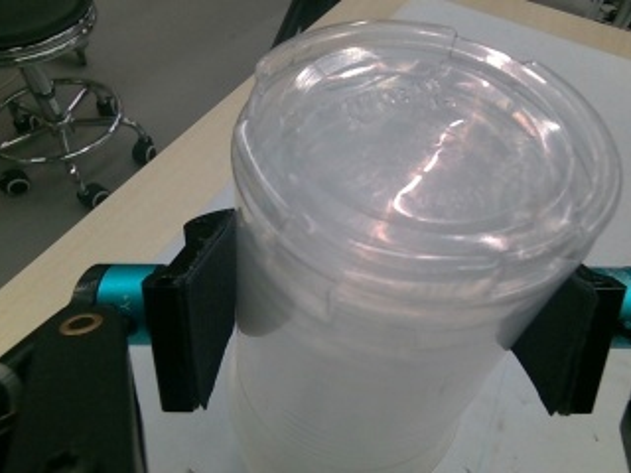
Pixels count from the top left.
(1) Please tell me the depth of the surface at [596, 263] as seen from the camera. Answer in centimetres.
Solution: 27.7 centimetres.
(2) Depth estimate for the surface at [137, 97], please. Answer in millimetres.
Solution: 1356 millimetres.
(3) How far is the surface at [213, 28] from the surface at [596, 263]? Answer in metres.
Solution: 1.675 metres.
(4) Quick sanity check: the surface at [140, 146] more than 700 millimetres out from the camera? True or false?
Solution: True.
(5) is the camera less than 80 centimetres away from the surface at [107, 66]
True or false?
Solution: False.
